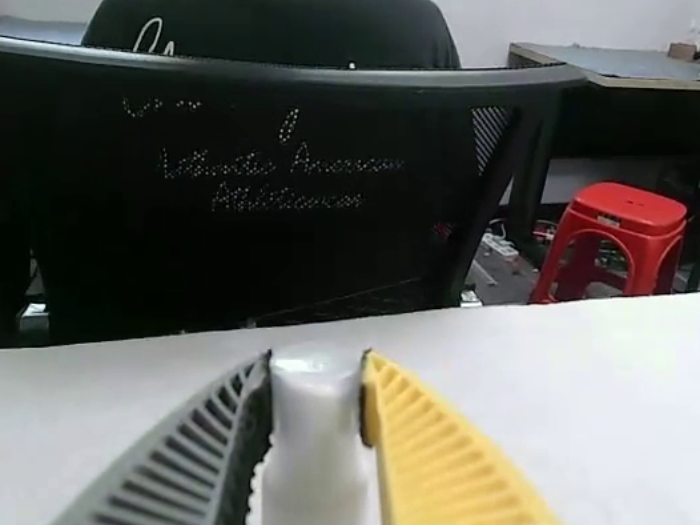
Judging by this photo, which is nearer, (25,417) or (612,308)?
(25,417)

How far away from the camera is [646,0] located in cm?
217.2

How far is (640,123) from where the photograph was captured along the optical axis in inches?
84.28

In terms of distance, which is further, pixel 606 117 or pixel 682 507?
pixel 606 117

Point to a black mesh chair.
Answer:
(244,189)

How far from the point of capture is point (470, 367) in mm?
408

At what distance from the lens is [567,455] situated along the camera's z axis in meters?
0.34

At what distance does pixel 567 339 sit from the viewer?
43.8cm

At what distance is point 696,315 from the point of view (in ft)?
1.50

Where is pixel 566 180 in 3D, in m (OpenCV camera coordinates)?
(0.781, -0.296, 2.188)

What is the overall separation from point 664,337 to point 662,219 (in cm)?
117.7

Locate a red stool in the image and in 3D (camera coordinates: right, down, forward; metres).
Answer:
[615, 220], at (0.656, -0.104, 1.506)

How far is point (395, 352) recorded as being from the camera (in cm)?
41.7

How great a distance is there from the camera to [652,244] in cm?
145.0

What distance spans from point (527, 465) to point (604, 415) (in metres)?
0.07

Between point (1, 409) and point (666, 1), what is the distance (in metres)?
2.50

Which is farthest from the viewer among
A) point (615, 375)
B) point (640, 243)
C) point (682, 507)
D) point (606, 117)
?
point (606, 117)

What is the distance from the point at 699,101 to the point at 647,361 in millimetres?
2098

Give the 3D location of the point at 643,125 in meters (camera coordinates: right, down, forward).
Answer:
(1.038, -0.484, 2.149)
